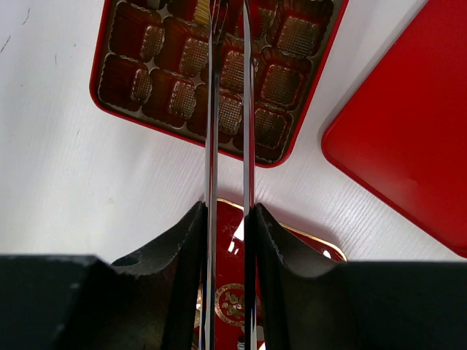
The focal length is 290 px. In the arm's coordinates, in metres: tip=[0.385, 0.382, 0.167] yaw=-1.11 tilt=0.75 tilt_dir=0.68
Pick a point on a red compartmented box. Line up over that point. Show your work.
Red compartmented box: pixel (149, 76)
Spot straight below the gripper: (259, 172)
Gap right in the picture ≈ -0.092 m
Gap up in the picture ≈ 0.088 m
Picture right, in the arm's axes = (cos(yaw), sin(yaw)) = (cos(-1.11), sin(-1.11)) = (0.445, -0.896)
Picture up, in the arm's axes = (-sin(yaw), cos(yaw)) = (0.896, 0.445)
Move = gap right · picture right + gap up · picture up = -0.092 · (0.445, -0.896) + 0.088 · (0.896, 0.445) = (0.038, 0.122) m
Goal = tip + move = (0.385, 0.382) + (0.038, 0.122) = (0.423, 0.504) m
Distance to move = √(0.038² + 0.122²) = 0.128 m
Lined up to begin with (within 0.02 m)? 0.128 ≥ 0.02, so no
